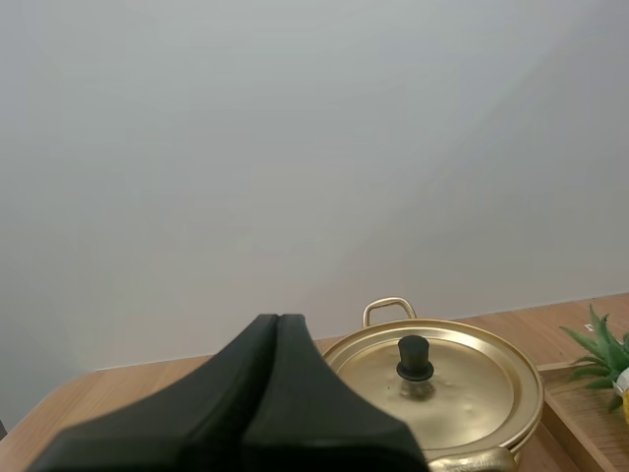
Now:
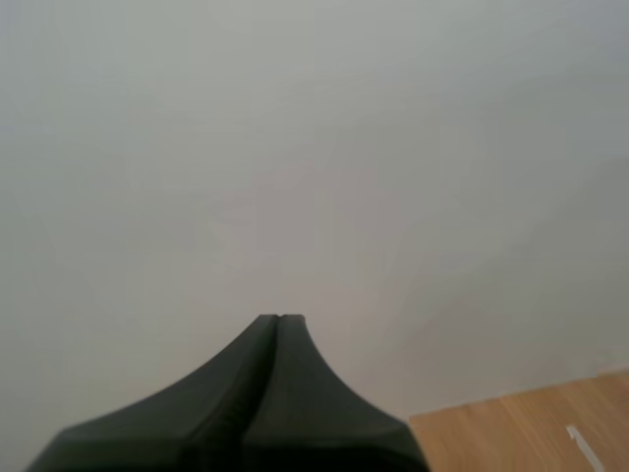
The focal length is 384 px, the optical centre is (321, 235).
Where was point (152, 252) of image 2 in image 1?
[182, 75]
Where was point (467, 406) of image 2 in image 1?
[475, 317]
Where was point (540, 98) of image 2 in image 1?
out of view
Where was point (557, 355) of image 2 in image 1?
[567, 257]
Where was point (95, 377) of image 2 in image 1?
[112, 220]
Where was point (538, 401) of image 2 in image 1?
[552, 311]
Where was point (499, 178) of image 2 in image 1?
[473, 28]
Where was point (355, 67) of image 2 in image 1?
out of view
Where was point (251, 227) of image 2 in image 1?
[263, 58]
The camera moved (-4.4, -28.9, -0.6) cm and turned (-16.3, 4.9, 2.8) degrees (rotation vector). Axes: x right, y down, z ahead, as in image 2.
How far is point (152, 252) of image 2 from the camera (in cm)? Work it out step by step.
Same point in image 1: (182, 75)
Lens distortion: small
With the camera's turn undone = (182, 75) rotated by (16.3, -4.9, -2.8) degrees = (100, -76)
Shift in y = -76 - 252 = -328 px
Pixels from centre = -76 - 235 = -311 px
Depth = (focal length * move down - pixels from centre * move ahead) / shift = (384 * (-28.9) - (-311) * (-0.6)) / (-328) = (-11097.6 - 186.6) / (-328) = -11284.2 / (-328) = 34.4 cm
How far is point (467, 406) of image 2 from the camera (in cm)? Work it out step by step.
Same point in image 1: (475, 317)
Lens distortion: small
With the camera's turn undone = (475, 317) rotated by (16.3, -4.9, -2.8) degrees = (437, 199)
Shift in y = 199 - 406 = -207 px
Pixels from centre = 199 - 235 = -36 px
Depth = (focal length * move down - pixels from centre * move ahead) / shift = (384 * (-28.9) - (-36) * (-0.6)) / (-207) = (-11097.6 - 21.6) / (-207) = -11119.2 / (-207) = 53.7 cm
